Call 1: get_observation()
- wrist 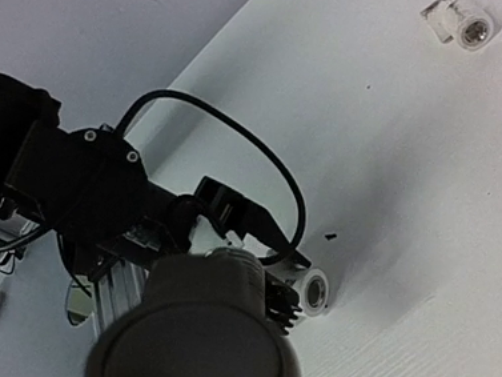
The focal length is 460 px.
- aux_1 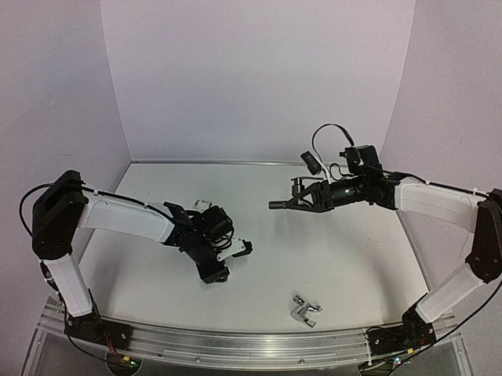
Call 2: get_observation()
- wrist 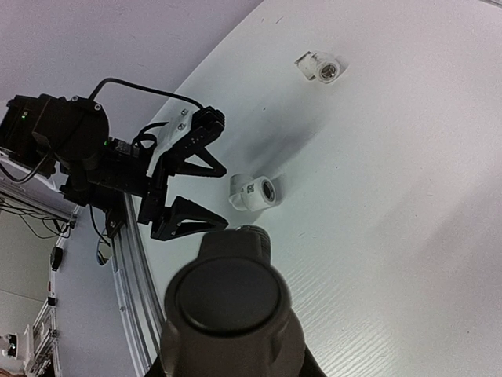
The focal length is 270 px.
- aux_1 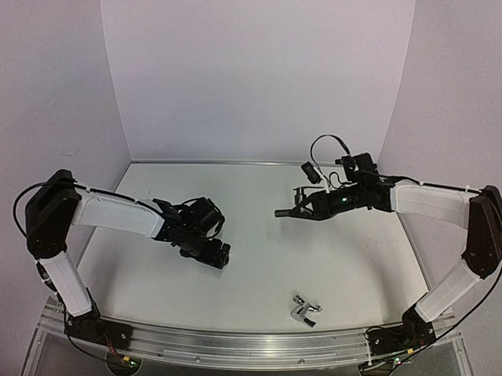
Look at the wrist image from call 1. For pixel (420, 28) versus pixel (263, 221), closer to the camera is pixel (263, 221).
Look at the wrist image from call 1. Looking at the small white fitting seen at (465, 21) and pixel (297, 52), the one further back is pixel (297, 52).
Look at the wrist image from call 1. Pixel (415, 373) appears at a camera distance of twenty-eight centimetres.
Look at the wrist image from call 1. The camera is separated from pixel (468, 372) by twenty-six centimetres.
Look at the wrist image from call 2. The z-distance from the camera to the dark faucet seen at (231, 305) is five centimetres.
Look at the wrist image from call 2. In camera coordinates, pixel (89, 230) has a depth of sixty-six centimetres.
